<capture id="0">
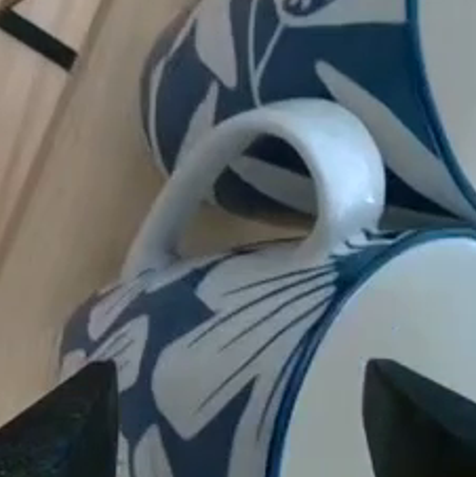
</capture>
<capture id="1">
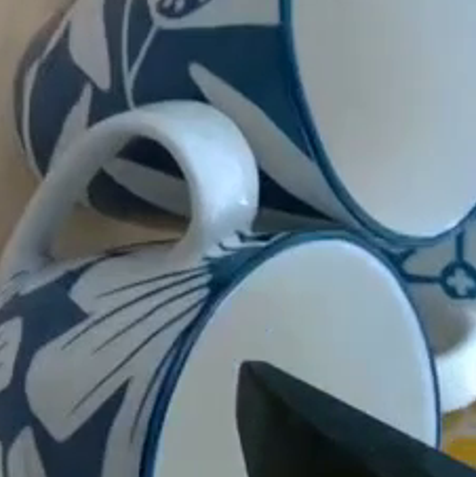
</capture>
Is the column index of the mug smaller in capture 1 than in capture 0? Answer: Yes
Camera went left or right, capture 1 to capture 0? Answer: Left
